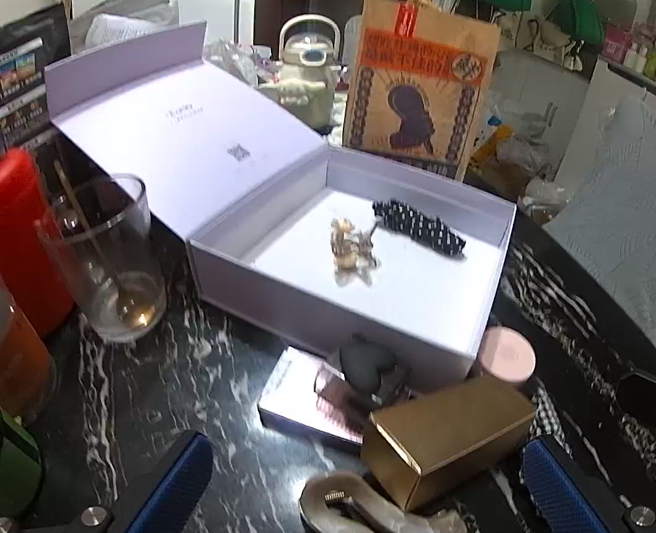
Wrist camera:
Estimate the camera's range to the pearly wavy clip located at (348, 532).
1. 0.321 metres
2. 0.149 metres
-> 2
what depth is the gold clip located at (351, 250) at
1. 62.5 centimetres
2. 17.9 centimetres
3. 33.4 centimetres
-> 3
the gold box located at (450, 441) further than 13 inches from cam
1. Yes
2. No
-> 2
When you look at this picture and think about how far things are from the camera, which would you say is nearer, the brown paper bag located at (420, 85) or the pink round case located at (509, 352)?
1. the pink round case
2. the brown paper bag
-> 1
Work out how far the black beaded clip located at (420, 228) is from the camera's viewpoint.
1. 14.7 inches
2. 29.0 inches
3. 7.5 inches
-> 1
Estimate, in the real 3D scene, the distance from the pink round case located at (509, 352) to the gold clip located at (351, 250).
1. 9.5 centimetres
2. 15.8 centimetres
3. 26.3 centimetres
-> 2
